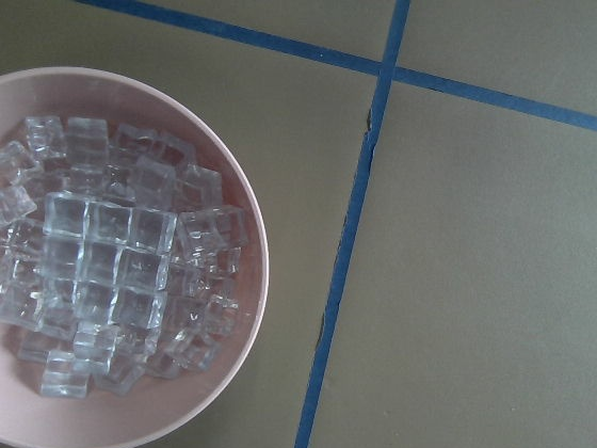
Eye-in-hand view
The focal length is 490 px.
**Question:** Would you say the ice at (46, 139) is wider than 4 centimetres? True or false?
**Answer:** False.

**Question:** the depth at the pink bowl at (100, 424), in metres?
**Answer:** Around 0.284 metres.

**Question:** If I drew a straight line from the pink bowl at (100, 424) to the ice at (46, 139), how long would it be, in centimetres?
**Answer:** About 17.0 centimetres apart.

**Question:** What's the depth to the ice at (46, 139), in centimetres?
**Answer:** It's 29.1 centimetres away.

